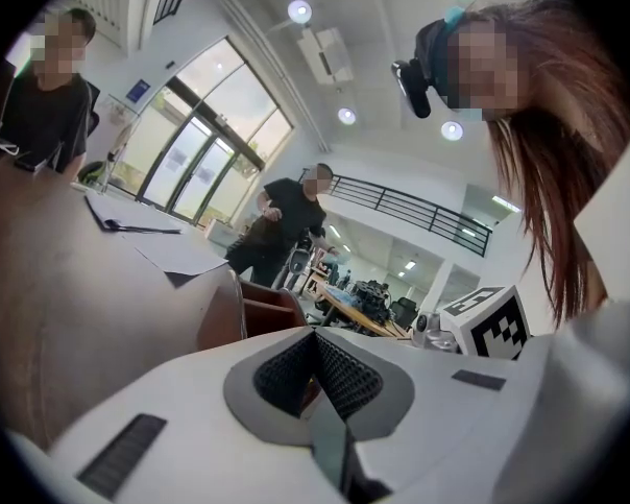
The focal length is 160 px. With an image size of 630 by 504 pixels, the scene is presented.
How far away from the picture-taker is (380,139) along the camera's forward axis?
4161mm

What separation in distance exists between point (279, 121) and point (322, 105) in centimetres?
155.7

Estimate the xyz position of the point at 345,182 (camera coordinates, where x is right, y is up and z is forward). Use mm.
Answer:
(920, 2079, 4415)

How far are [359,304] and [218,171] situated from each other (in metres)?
4.19

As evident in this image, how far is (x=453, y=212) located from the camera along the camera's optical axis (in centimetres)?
301.3

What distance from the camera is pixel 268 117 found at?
3490 mm

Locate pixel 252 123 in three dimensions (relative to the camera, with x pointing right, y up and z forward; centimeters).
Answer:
(-160.3, 336.7, 327.1)

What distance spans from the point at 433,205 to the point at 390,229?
1.26 metres

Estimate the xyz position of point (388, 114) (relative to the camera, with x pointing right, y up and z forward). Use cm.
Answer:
(215.8, 399.5, 347.0)

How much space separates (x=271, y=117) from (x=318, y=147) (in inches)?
80.37

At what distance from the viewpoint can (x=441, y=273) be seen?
2792 millimetres

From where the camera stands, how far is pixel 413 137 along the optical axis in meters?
3.68

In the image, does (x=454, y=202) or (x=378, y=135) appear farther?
(x=378, y=135)

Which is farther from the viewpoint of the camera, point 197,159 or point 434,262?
point 434,262

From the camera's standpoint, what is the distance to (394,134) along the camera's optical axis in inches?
155.87

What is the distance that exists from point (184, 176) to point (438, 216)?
5879mm

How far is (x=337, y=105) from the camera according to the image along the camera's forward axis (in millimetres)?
3859

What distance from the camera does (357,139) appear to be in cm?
451.5

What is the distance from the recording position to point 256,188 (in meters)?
4.08

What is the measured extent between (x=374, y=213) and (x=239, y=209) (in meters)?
3.64
